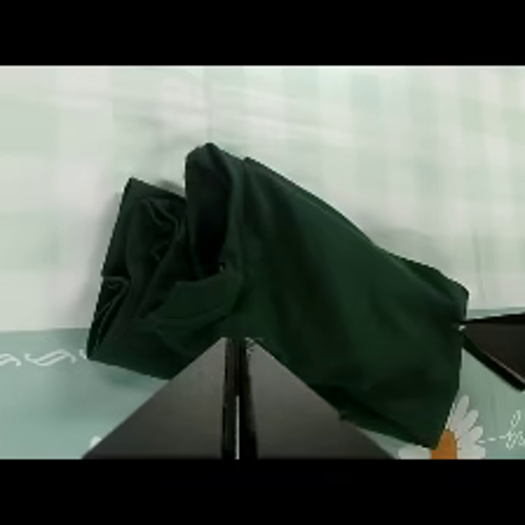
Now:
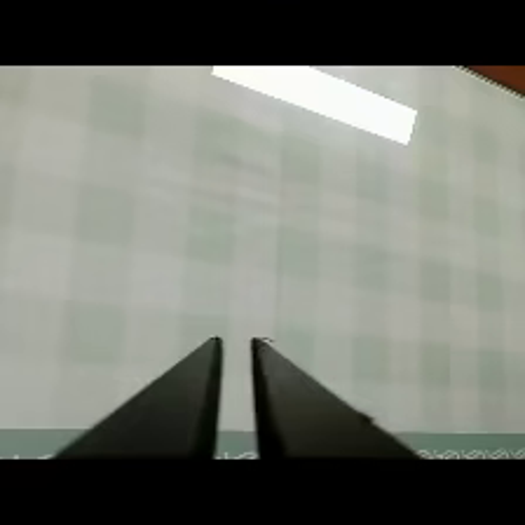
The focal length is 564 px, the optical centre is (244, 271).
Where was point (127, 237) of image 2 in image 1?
[51, 148]
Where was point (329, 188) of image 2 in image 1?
[254, 87]
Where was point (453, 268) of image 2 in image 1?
[389, 157]
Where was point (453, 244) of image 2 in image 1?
[388, 134]
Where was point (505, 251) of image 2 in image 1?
[442, 138]
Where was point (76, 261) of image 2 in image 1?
[0, 175]
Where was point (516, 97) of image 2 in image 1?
out of view
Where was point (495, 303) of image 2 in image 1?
[435, 189]
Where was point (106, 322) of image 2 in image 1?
[39, 231]
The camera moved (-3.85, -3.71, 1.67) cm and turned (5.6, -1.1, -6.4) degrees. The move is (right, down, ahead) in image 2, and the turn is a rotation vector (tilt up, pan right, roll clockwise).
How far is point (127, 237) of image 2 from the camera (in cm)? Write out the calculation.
In image 1: (51, 148)
Lens distortion: small
Corrected for the turn = (51, 148) rotated by (-5.6, 1.1, 6.4) degrees = (78, 186)
Parallax in y = 186 - 237 = -51 px
Pixels from centre = 186 - 271 = -85 px
Depth = (focal length × move down - pixels from centre × move ahead) / parallax = (564 × (-3.71) - (-85) × 1.67) / (-51) = (-2092.44 - (-141.95)) / (-51) = -1950.49 / (-51) = 38.2 cm
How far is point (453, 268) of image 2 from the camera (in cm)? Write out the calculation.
In image 1: (389, 157)
Lens distortion: small
Corrected for the turn = (389, 157) rotated by (-5.6, 1.1, 6.4) degrees = (407, 230)
Parallax in x = 407 - 453 = -46 px
Pixels from centre = 407 - 244 = 163 px
Depth = (focal length × move right - pixels from centre × move ahead) / parallax = (564 × (-3.85) - 163 × 1.67) / (-46) = (-2171.4 - 272.21) / (-46) = -2443.61 / (-46) = 53.1 cm
